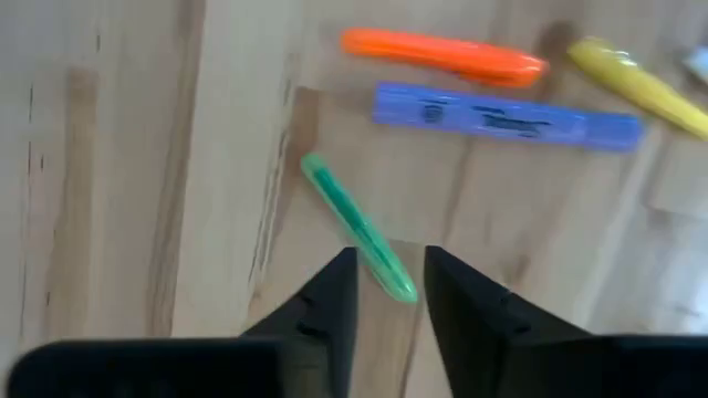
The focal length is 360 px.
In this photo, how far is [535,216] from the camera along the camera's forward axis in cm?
17.9

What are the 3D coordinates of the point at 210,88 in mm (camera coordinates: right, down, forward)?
(-67, -50, 161)

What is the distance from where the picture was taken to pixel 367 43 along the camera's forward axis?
15.4 cm

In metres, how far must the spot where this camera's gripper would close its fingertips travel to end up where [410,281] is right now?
0.079

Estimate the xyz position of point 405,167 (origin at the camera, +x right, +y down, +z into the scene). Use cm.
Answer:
(2.2, -1.5, 17.1)

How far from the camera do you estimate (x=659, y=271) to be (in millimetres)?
188

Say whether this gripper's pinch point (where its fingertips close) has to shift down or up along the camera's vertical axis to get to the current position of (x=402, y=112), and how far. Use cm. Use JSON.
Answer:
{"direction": "up", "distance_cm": 5.6}

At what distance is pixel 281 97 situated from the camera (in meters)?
0.163

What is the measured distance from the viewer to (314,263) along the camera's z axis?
0.181m

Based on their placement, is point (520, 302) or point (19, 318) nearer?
point (520, 302)

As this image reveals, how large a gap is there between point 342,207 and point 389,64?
0.224 ft

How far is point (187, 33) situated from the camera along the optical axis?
15.5 centimetres

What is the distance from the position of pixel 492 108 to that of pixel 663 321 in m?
0.156

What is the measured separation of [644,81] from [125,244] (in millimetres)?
256

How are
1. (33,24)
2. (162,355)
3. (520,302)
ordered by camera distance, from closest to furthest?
(162,355) < (520,302) < (33,24)

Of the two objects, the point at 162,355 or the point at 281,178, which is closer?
the point at 162,355

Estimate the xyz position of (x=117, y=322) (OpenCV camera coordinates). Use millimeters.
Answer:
(-126, 64, 185)

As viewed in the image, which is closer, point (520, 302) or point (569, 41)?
point (520, 302)

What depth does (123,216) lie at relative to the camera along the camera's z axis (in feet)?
0.567

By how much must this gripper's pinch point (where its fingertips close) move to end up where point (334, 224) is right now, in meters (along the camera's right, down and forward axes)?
(-0.023, -0.006, 0.068)

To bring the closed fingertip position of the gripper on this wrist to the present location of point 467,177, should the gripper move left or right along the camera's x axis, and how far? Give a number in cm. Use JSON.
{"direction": "right", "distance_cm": 4.1}

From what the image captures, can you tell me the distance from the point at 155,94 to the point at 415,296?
15.7 centimetres

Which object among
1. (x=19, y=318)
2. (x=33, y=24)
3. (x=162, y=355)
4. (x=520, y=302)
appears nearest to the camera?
(x=162, y=355)

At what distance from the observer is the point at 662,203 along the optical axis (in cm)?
18.0

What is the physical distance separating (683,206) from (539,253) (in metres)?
0.076

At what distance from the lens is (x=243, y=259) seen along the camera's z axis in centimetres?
18.0

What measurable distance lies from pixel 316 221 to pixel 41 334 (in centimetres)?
15.7
